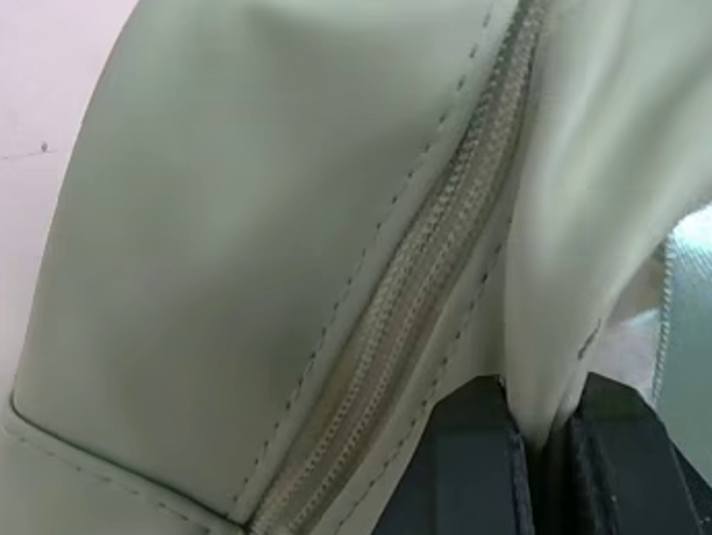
The distance separating the zipper at x=415, y=294 and pixel x=556, y=209 is roughly 2.3 cm.
In this image, the depth of the zipper at x=415, y=294 is roughly 10.5 cm.
The real-world distance between pixel x=434, y=77 and pixel x=399, y=447 is approximately 4.7 cm.
